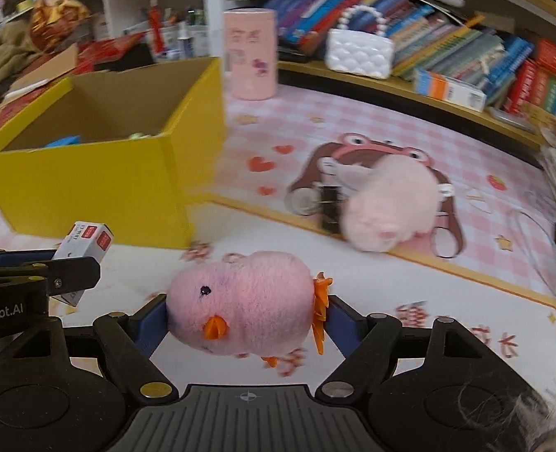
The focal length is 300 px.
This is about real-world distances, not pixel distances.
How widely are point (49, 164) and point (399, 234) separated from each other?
0.988 feet

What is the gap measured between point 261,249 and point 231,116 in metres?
0.278

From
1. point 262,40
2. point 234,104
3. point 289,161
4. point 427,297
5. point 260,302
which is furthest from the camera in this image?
point 234,104

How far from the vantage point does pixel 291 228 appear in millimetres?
302

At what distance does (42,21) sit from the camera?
22.57 inches

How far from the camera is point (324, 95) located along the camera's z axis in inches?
21.59

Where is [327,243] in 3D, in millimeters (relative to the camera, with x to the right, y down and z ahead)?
(47, 17, 290)

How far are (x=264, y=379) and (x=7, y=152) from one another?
288mm

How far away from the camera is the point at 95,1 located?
0.645 metres

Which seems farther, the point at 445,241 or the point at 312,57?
the point at 312,57

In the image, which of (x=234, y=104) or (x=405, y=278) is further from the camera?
(x=234, y=104)

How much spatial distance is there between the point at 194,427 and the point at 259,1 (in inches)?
28.84

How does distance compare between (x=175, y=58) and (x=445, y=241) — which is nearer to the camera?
(x=445, y=241)

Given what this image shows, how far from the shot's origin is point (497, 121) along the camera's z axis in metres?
0.473

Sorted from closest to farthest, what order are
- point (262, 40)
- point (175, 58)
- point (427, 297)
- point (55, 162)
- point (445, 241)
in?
point (55, 162) < point (427, 297) < point (445, 241) < point (262, 40) < point (175, 58)

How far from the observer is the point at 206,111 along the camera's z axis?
0.298 m

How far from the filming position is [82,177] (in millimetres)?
213

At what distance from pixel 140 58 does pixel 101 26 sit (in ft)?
0.954

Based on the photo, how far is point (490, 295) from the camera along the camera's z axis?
25.2cm

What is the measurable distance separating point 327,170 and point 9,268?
13.45 inches

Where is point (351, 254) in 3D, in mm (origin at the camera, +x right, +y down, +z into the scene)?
(69, 26, 283)

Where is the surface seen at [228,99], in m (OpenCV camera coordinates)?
(-0.086, -0.228, 0.519)

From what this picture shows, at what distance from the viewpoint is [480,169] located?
1.346 feet
